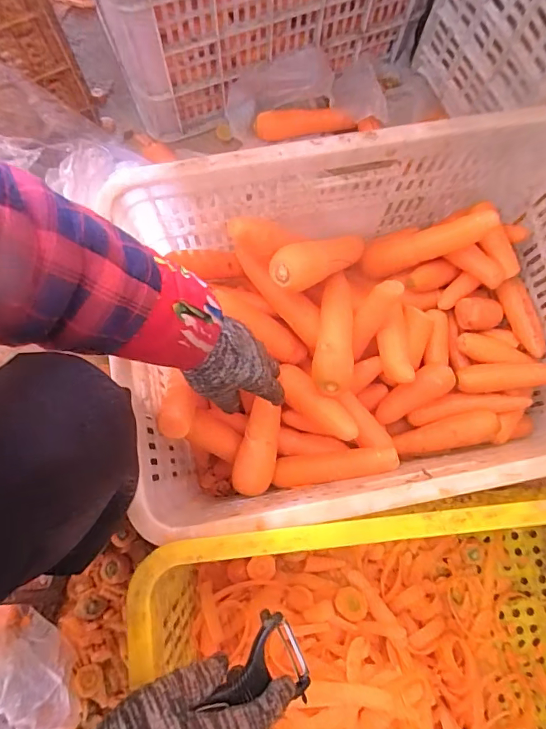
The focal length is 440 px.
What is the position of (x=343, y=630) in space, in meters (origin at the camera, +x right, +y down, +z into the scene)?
(0.081, 0.305, 0.506)

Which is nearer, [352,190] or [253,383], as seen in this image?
[253,383]

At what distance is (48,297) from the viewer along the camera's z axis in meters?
0.266

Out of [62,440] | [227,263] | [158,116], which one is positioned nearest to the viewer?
[62,440]

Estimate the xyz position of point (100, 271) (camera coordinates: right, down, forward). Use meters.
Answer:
(-0.110, -0.059, 0.281)

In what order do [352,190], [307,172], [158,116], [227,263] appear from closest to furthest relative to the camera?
1. [307,172]
2. [352,190]
3. [227,263]
4. [158,116]

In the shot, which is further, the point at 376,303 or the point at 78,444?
the point at 376,303

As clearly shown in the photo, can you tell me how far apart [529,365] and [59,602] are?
2.315 feet

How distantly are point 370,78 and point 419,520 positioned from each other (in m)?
0.698

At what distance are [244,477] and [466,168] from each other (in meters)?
0.451

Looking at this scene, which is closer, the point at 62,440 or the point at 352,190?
the point at 62,440

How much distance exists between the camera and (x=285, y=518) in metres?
0.371

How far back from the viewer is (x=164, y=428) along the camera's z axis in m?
0.454

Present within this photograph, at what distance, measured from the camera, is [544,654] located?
0.601 meters

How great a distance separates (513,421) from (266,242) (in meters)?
0.385

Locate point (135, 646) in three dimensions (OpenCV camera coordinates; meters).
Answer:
(-0.106, 0.217, 0.339)

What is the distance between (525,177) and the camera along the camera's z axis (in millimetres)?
536

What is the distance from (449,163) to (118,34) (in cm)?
47.2

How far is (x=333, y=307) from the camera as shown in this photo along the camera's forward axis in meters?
0.531

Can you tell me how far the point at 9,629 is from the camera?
1.927 ft

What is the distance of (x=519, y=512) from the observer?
369mm

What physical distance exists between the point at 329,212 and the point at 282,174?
112 millimetres

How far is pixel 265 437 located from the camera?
528 millimetres
